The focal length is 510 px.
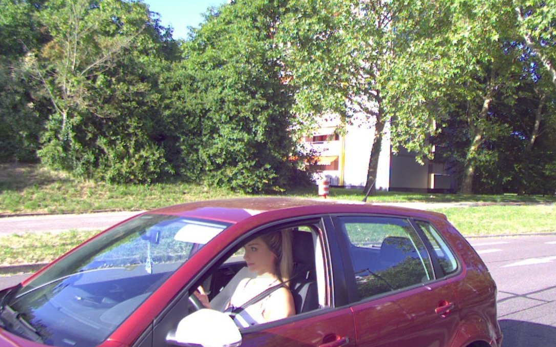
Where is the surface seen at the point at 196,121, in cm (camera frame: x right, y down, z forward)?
(-354, -219, 2226)

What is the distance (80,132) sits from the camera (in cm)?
1997

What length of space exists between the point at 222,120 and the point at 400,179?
89.5 ft

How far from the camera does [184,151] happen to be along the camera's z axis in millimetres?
21906

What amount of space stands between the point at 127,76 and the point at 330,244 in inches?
816

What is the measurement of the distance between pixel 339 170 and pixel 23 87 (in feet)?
107

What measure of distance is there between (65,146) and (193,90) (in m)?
6.07

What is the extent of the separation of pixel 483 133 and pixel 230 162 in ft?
69.4

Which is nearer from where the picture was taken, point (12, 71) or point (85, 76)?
point (12, 71)

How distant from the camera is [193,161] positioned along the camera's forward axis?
72.0 ft

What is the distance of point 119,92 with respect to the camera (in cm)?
2022

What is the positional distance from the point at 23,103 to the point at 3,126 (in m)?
1.13

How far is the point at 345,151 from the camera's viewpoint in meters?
48.5

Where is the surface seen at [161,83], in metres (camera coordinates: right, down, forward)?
(-5.14, -3.79, 22.58)

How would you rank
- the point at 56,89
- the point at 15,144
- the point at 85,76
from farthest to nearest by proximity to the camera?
the point at 85,76 > the point at 15,144 > the point at 56,89

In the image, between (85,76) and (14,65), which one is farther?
(85,76)

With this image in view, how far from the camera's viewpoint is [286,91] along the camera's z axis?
94.6 ft

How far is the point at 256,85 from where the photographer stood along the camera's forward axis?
2313cm

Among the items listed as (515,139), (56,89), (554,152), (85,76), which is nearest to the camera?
(56,89)

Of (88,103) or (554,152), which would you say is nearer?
(88,103)

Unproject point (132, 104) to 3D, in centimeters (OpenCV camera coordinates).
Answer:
(-590, -268, 2075)

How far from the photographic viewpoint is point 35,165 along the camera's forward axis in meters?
19.4

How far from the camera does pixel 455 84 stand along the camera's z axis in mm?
29567
